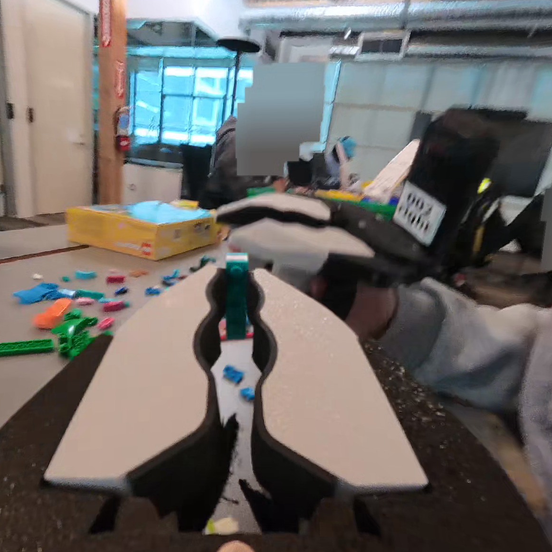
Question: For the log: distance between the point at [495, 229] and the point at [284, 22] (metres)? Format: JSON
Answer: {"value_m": 3.92}

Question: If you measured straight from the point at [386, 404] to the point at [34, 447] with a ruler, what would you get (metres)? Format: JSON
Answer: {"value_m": 0.07}

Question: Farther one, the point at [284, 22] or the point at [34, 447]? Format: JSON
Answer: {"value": "point at [284, 22]"}

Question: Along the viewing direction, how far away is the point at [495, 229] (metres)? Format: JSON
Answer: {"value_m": 3.21}

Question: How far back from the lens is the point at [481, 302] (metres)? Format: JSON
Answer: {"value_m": 3.53}

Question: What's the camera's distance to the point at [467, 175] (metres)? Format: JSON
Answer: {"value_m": 0.26}

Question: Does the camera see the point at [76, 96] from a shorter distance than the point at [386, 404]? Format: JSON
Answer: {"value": false}

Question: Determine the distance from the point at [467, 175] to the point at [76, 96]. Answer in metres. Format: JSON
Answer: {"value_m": 5.53}

